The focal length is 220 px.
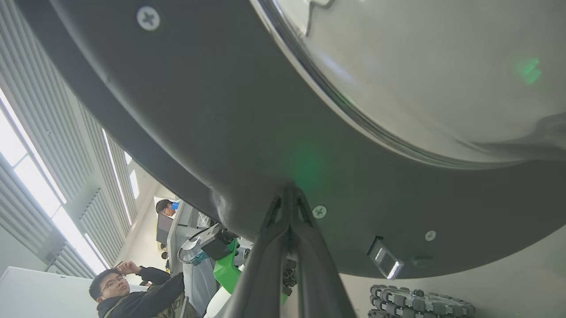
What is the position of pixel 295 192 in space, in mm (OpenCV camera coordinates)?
(6, 16, 100)

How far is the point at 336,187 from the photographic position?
107mm

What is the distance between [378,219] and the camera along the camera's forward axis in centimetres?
11.9

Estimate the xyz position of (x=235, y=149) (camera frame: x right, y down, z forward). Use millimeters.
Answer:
(-20, -4, 95)

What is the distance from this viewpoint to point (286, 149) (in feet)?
0.319

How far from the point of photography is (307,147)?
0.097m

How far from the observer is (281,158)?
0.099 m

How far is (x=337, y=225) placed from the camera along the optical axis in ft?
0.391

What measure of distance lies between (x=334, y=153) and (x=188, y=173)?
67 mm

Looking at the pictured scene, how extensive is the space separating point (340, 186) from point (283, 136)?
38mm

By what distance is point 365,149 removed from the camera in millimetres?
102

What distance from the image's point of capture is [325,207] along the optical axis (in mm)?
112

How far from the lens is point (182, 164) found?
0.096 m

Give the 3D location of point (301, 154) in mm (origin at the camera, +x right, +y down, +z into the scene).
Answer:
(9, -1, 99)
